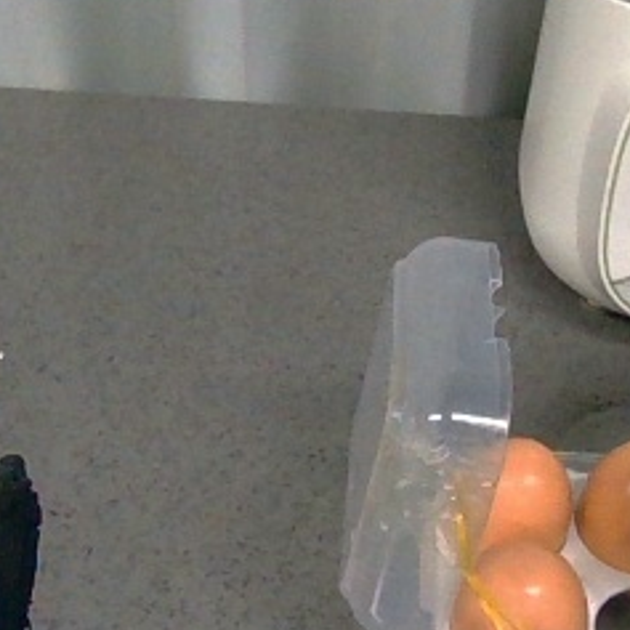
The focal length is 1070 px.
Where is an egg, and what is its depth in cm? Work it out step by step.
Pixel: (530, 583)
Endpoints: (453, 610), (586, 610)
Span in the image = 586 - 453 = 133 px
True span ≈ 3.9 cm
Depth = focal length × true span / span in the image = 1070 × 3.9 / 133 = 31.4 cm
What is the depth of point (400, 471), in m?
0.277
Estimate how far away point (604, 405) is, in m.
0.482
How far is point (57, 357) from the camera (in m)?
0.489
